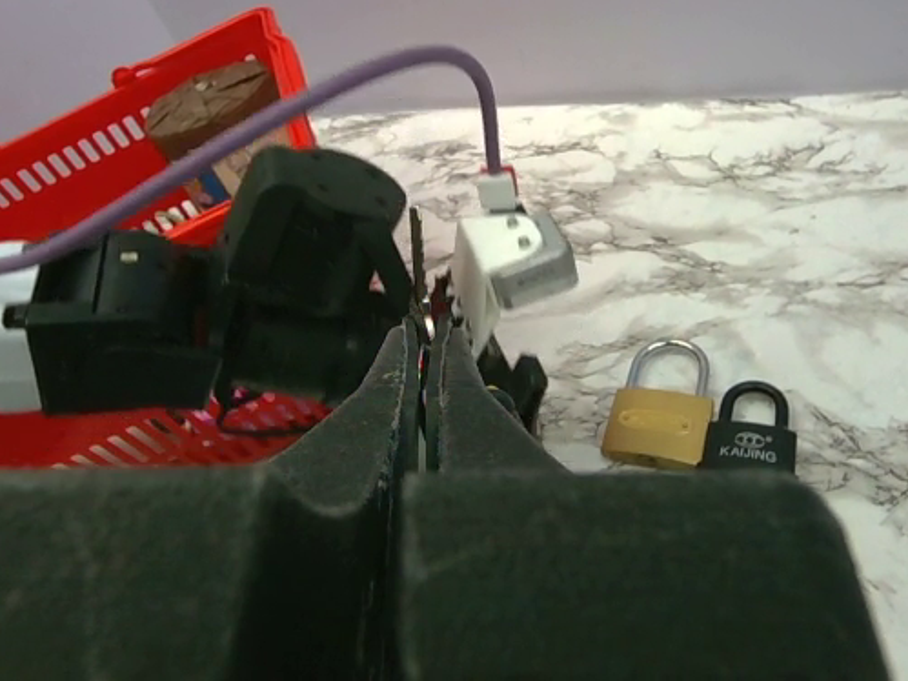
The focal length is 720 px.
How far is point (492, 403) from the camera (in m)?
0.100
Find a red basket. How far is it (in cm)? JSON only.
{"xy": [22, 190], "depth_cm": 66.1}
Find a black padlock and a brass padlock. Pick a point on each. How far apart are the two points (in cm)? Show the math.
Black padlock: pixel (737, 445), depth ~ 43.4 cm
Brass padlock: pixel (657, 426), depth ~ 47.2 cm
Difference in the image plane ~ 3.9 cm
Depth difference = 47.2 - 43.4 = 3.8 cm
Distance = sqrt(difference in the image plane**2 + depth difference**2) = sqrt(3.9**2 + 3.8**2) = 5.4 cm
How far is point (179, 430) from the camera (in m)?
0.488
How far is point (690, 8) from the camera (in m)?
0.671
